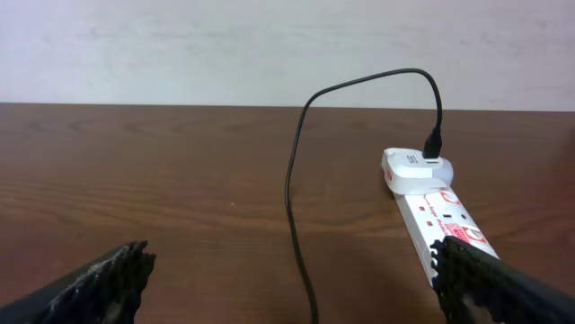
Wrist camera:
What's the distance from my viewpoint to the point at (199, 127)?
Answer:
21.3 inches
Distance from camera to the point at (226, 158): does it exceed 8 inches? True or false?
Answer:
true
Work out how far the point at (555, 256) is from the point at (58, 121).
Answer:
31.7 inches
